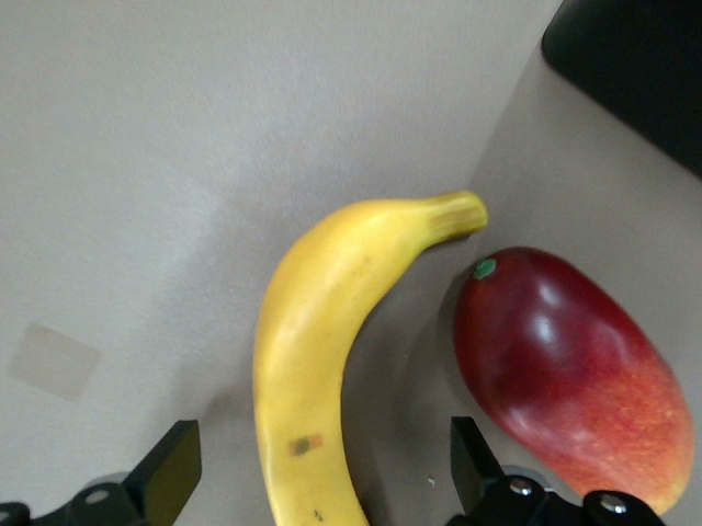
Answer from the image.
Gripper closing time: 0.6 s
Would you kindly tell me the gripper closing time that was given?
The gripper closing time is 0.6 s.
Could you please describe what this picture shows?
A yellow banana and a red and orange mango-like fruit lie on a light grey surface, with dark gripper fingers at the bottom edge and a black object in the top right corner.
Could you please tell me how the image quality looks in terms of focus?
Fairly clear, slightly soft
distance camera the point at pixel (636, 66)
156mm
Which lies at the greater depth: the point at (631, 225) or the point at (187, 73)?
the point at (631, 225)
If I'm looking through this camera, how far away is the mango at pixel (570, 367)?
137mm
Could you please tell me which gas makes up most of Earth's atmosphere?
Nitrogen
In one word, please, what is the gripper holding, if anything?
Nothing
